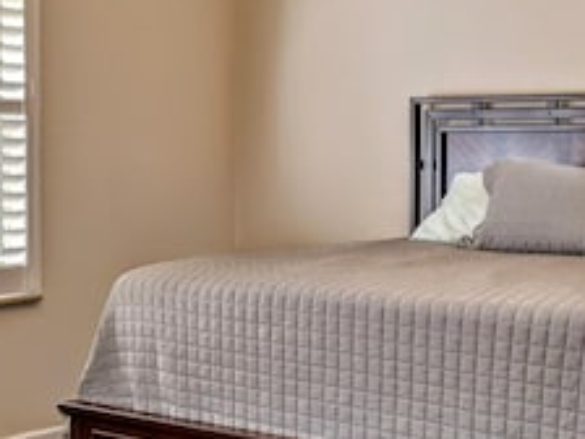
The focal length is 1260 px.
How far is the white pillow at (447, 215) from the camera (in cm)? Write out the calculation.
Endpoints: (482, 171), (429, 241)
Real span: about 32.5 cm
Span in the image = sqrt((482 - 429)^2 + (241 - 171)^2) = 88 px
Depth = focal length * real span / span in the image = 1260 * 32.5 / 88 = 465.3 cm
